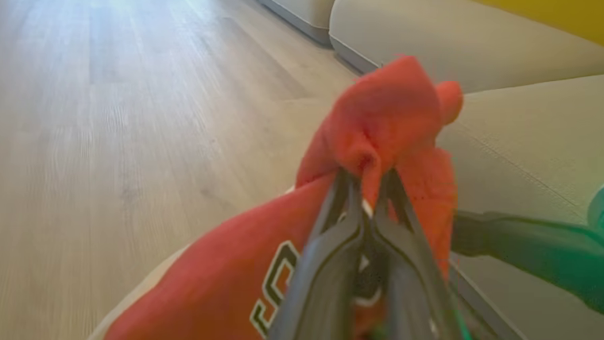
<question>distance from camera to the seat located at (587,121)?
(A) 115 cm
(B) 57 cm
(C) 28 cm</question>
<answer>(B) 57 cm</answer>
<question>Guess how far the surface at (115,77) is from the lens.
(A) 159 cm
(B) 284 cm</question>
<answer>(A) 159 cm</answer>
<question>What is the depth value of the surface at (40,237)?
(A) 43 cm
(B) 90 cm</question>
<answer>(B) 90 cm</answer>
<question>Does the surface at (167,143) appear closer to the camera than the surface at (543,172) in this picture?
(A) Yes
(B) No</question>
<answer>(B) No</answer>
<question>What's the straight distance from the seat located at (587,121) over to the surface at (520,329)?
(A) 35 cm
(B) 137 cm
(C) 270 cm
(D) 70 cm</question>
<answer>(A) 35 cm</answer>
